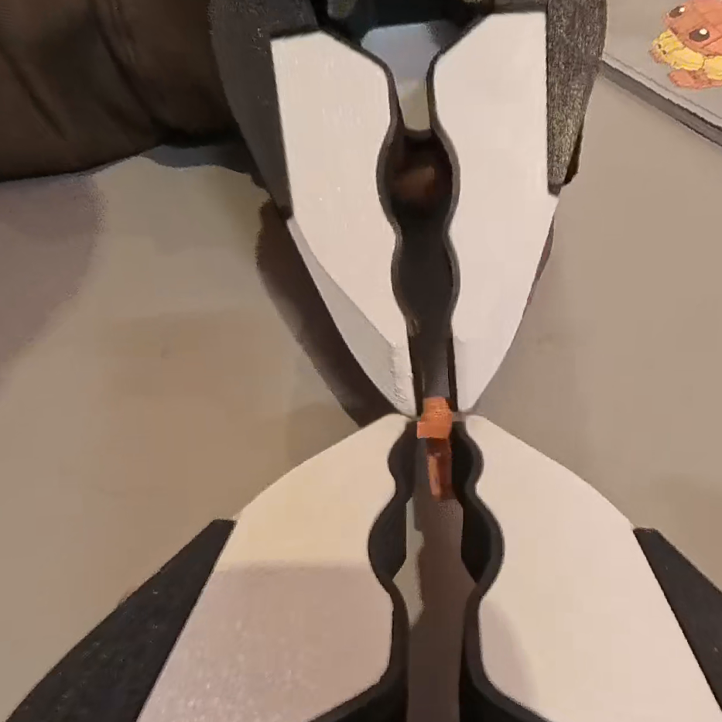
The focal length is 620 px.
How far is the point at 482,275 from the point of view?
5.99 inches

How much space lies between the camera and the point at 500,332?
0.154 metres

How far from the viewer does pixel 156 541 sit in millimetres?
181

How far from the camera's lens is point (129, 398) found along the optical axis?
0.706 feet

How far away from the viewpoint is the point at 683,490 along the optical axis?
6.79 inches

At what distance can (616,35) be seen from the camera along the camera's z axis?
32.4 centimetres

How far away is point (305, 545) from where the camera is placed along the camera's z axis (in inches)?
3.51

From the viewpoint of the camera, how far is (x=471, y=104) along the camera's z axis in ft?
0.513

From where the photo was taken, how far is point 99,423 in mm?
210
